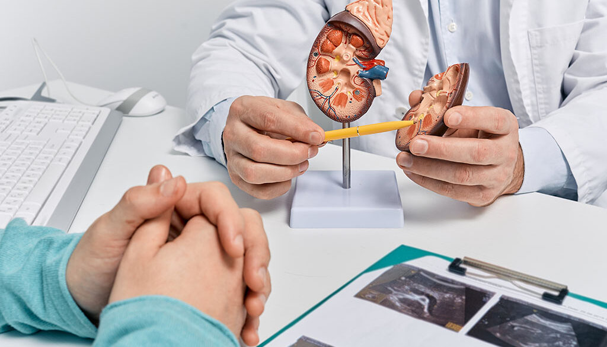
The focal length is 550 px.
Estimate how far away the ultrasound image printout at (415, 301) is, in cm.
61.9
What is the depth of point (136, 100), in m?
1.342
